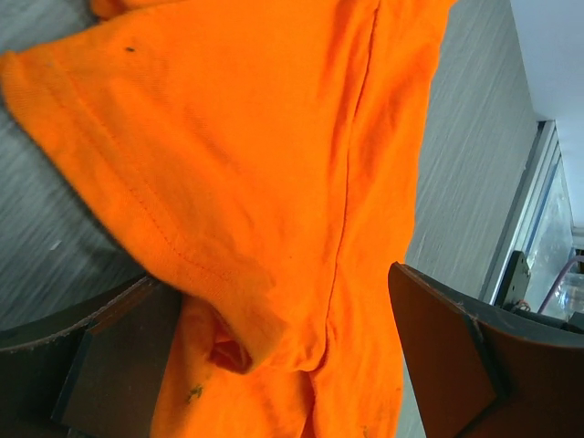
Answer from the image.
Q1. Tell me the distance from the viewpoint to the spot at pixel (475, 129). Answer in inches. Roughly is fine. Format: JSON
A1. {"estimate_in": 13}

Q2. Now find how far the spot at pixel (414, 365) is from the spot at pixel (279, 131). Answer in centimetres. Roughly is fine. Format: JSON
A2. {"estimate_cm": 11}

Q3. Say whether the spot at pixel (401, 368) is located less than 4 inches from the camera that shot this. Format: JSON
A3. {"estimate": false}

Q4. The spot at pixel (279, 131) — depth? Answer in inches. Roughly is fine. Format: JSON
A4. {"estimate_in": 6}

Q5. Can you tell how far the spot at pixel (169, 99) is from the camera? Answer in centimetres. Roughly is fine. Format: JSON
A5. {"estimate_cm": 13}

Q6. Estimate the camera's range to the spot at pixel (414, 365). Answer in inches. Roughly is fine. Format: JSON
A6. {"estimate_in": 5}

